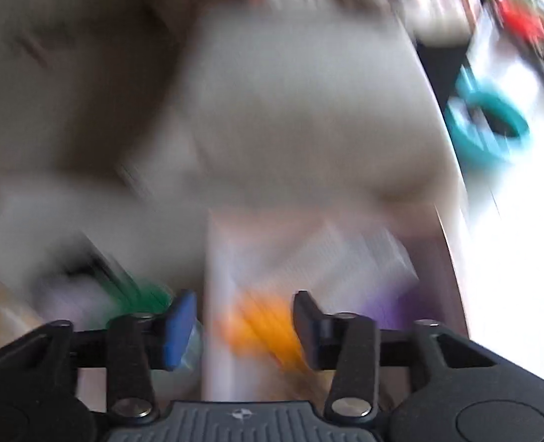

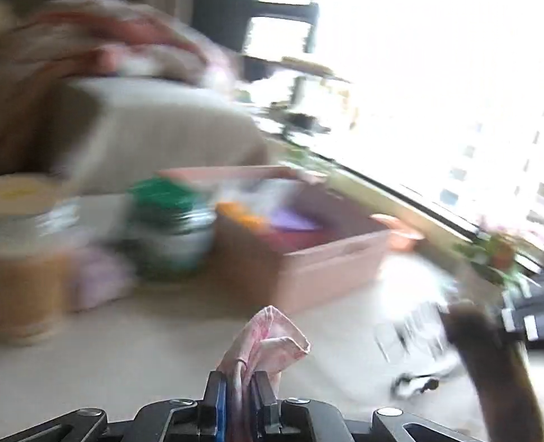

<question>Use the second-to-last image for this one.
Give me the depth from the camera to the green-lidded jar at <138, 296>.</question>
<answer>24.8cm</answer>
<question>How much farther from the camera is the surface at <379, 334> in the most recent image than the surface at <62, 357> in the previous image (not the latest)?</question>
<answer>32.2cm</answer>
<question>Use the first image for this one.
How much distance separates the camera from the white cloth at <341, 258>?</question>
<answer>31.1cm</answer>
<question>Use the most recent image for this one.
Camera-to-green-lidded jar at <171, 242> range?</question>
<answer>32.7cm</answer>
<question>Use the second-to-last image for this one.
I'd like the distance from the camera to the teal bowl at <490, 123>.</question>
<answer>122.0cm</answer>
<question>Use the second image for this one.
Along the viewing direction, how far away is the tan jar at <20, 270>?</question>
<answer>21.9cm</answer>
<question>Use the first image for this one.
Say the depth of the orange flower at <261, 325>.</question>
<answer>28.7cm</answer>
